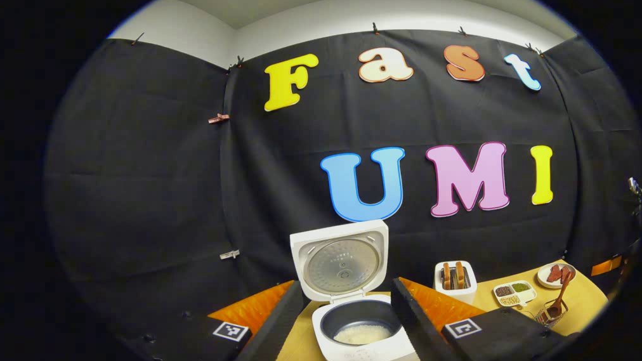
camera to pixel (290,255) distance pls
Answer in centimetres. about 85.2cm
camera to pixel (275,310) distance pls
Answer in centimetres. about 9.1cm
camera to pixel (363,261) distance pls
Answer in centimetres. about 46.6cm
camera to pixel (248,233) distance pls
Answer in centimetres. about 89.2cm
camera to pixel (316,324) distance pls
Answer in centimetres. about 37.3cm
